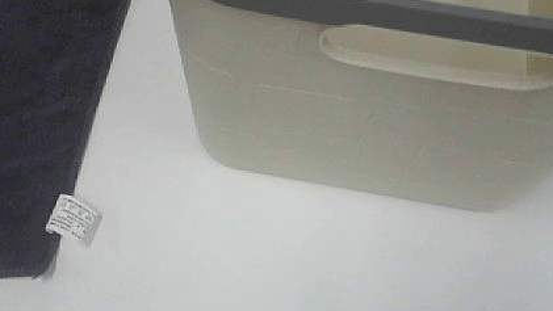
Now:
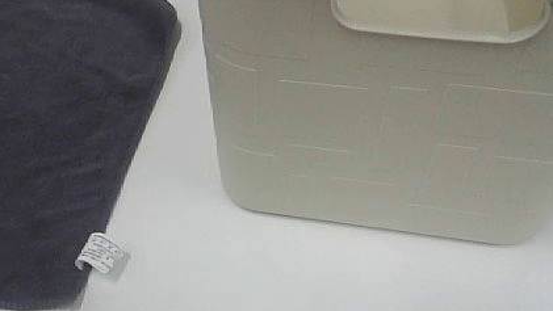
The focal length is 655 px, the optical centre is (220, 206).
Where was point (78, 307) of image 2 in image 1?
[50, 275]
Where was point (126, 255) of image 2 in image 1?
[98, 217]
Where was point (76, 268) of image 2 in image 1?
[46, 233]
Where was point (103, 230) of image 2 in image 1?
[71, 189]
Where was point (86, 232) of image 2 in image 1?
[54, 191]
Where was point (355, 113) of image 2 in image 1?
[340, 118]
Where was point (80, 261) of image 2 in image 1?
[50, 230]
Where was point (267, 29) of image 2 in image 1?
[246, 49]
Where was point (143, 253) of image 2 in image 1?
[115, 216]
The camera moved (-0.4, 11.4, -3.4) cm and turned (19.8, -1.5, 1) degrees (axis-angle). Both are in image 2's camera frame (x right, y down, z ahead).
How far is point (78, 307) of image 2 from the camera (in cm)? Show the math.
Same point in image 1: (50, 275)
Lens distortion: small
Without the rotation = (50, 275) rotated by (-19.8, 1.5, -1) degrees = (55, 525)
Disparity in y = 525 - 307 = 218 px
Pixels from centre = 525 - 206 = 319 px
Depth = (focal length · move down - pixels from centre · move ahead) / disparity = (655 · 11.4 - 319 · (-3.4)) / 218 = (7467 - (-1084.6)) / 218 = 8551.6 / 218 = 39.2 cm
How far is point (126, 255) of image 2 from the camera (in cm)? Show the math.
Same point in image 1: (98, 217)
Lens distortion: small
Without the rotation = (98, 217) rotated by (-19.8, 1.5, -1) degrees = (110, 456)
Disparity in y = 456 - 255 = 201 px
Pixels from centre = 456 - 206 = 250 px
Depth = (focal length · move down - pixels from centre · move ahead) / disparity = (655 · 11.4 - 250 · (-3.4)) / 201 = (7467 - (-850)) / 201 = 8317 / 201 = 41.4 cm
